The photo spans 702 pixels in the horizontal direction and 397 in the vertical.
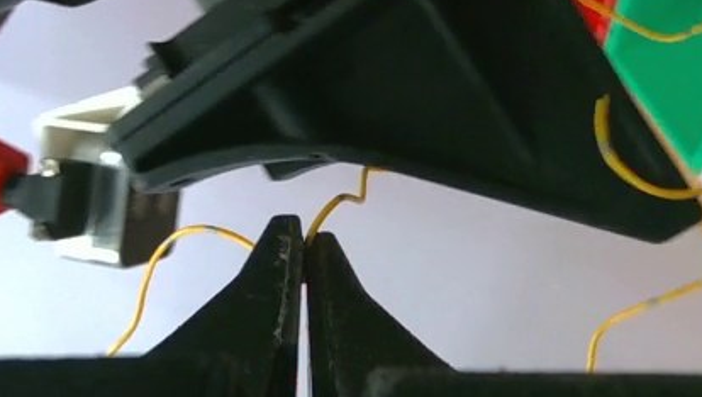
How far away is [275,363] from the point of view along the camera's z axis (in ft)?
0.265

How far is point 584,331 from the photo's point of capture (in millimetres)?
758

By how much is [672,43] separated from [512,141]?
1.556 feet

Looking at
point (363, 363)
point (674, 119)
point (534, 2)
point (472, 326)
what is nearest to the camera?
point (363, 363)

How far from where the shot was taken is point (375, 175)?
0.803 m

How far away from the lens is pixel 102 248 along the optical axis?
21.9 centimetres

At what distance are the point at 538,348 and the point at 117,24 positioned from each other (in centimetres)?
57.8

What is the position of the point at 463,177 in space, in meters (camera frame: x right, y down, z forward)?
(0.024, -0.005, 0.160)

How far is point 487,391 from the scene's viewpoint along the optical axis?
0.116 feet

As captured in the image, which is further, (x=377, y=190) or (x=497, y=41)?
(x=377, y=190)

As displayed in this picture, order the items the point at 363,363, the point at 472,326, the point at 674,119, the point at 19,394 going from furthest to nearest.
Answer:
the point at 472,326 > the point at 674,119 > the point at 363,363 > the point at 19,394

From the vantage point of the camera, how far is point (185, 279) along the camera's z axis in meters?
0.793

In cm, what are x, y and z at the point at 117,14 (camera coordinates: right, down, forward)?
(-27.0, -21.3, 82.2)

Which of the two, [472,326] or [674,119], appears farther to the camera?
[472,326]

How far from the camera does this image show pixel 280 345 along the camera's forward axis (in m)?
0.087

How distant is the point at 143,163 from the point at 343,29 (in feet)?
0.174

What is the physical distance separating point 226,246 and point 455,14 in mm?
666

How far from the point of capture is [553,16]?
153 millimetres

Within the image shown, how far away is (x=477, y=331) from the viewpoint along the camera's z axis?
0.765m

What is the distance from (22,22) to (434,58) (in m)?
0.794

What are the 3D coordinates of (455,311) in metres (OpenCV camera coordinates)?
(0.106, 0.115, 0.771)

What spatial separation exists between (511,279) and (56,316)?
1.565ft

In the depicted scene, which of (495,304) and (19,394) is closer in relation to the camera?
(19,394)
